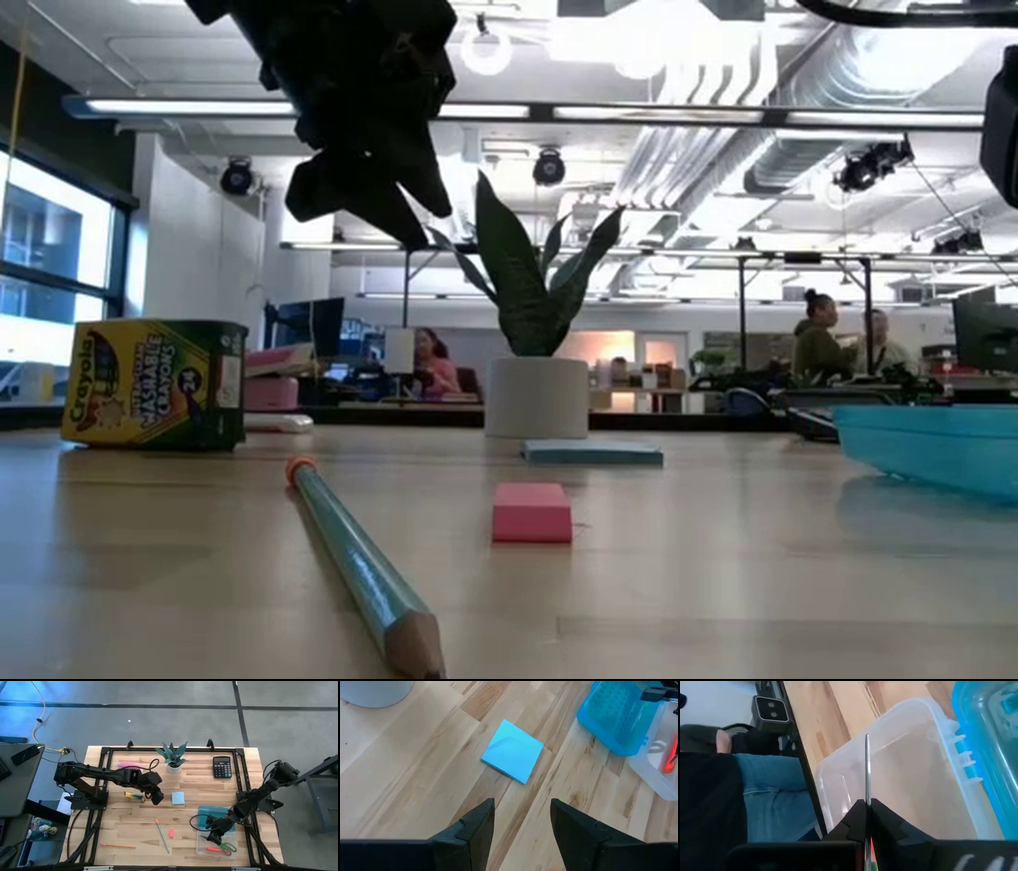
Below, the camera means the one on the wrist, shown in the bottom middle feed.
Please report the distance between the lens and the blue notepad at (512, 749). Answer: About 26 cm.
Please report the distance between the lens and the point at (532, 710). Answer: About 30 cm.
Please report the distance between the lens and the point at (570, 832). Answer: About 8 cm.
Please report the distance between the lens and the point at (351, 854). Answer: About 3 cm.
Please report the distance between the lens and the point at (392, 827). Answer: About 20 cm.
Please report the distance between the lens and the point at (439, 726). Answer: About 24 cm.
